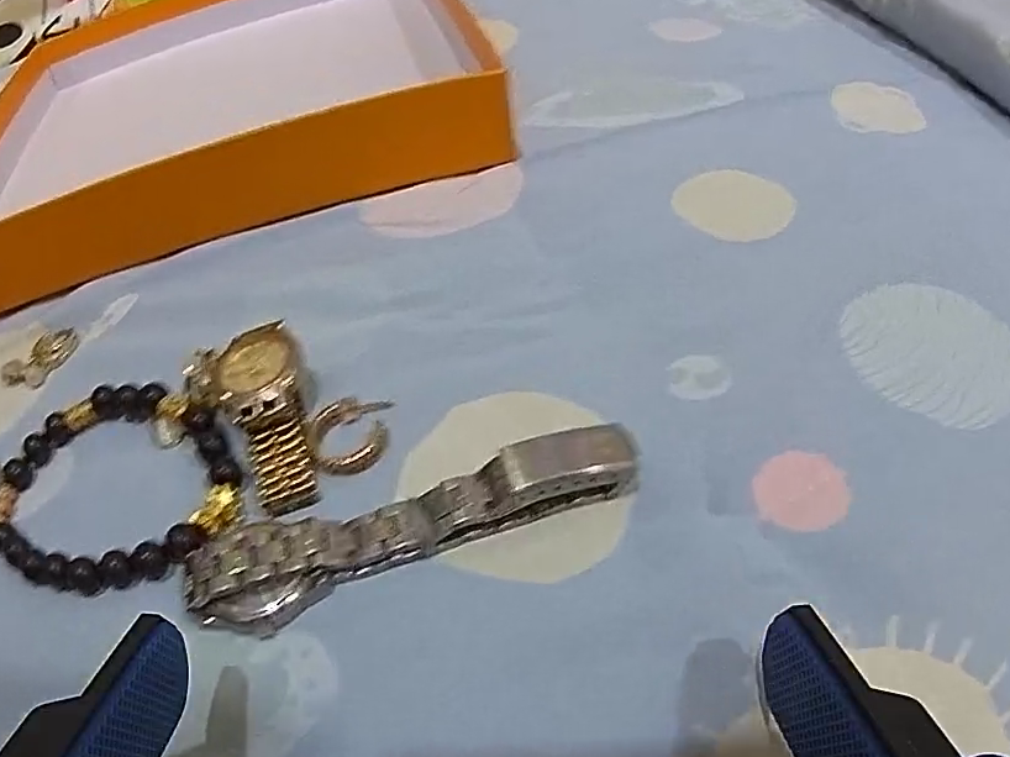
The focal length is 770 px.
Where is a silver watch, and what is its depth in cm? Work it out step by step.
Location: (250, 581)
Opposite edges: (188, 606), (627, 433)
Size in the image = sqrt((627 - 188)^2 + (606 - 433)^2) = 472 px
Real size ≈ 9.1 cm
Distance from the camera = focal length * real size / size in the image = 770 * 9.1 / 472 = 14.8 cm
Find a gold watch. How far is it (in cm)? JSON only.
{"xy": [263, 392], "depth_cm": 16.2}
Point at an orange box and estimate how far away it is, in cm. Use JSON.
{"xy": [277, 90], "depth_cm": 28.4}
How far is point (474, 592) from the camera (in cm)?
13.8
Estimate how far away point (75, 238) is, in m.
0.20
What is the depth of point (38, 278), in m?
0.21
